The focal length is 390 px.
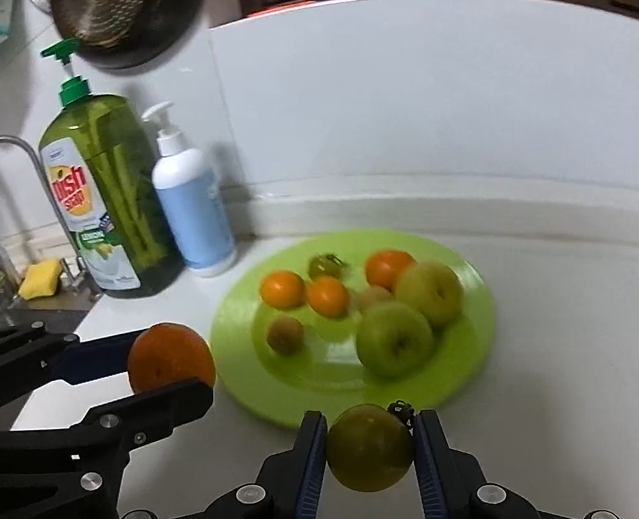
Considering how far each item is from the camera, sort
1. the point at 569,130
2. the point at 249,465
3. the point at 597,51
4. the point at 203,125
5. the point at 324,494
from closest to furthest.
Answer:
the point at 324,494, the point at 249,465, the point at 597,51, the point at 569,130, the point at 203,125

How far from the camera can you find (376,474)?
9.9cm

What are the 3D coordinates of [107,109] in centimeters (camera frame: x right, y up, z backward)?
(-21.1, 15.4, -32.0)

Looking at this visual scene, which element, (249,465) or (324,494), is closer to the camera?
(324,494)

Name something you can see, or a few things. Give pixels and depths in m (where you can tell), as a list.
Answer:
- faucet (2,140)
- round green tomato (371,448): 0.100 m
- yellow sponge (39,279): 0.509 m

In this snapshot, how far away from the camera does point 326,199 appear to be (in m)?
0.41

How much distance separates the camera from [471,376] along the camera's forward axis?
9.45 inches

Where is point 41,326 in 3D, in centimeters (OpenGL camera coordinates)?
(-14.1, -2.6, -15.5)

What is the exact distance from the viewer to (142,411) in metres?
0.12

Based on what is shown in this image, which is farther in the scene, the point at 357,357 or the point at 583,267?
the point at 583,267

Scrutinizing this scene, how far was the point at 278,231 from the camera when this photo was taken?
1.470 ft

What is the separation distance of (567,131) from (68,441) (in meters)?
0.43

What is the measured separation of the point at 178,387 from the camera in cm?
13.7

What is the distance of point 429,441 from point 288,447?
160 mm

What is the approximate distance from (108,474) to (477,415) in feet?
0.69

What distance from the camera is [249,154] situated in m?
0.42

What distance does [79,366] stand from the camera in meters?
0.15

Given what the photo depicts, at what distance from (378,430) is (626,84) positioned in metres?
0.39
